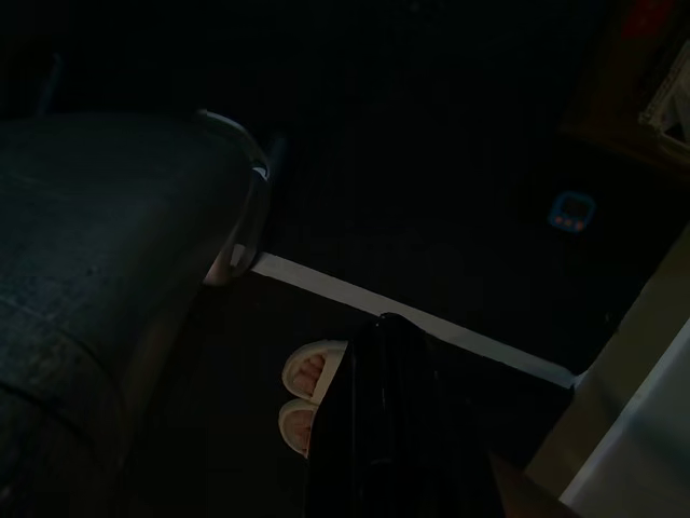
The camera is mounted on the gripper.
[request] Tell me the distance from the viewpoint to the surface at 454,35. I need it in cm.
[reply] 48 cm
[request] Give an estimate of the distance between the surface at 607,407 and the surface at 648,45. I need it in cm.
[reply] 43 cm
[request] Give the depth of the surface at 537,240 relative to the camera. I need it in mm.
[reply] 552 mm
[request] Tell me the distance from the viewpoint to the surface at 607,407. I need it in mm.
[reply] 566 mm
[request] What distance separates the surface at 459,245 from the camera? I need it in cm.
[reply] 55 cm
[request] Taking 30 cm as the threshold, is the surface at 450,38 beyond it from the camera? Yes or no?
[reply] yes
